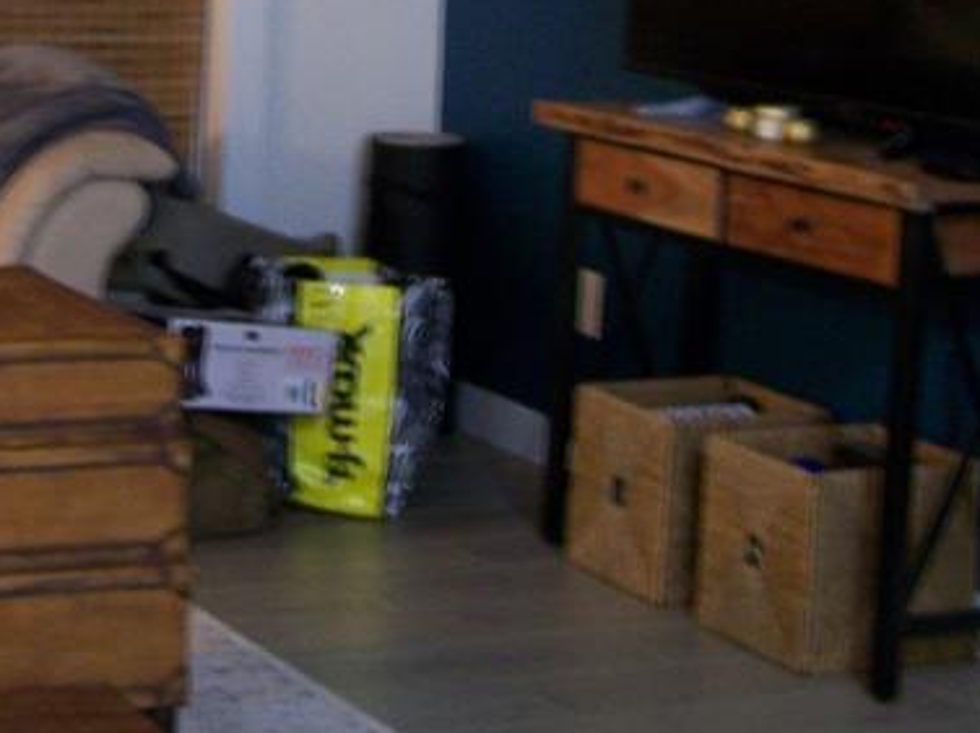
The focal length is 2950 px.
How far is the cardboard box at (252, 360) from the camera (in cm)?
540.2
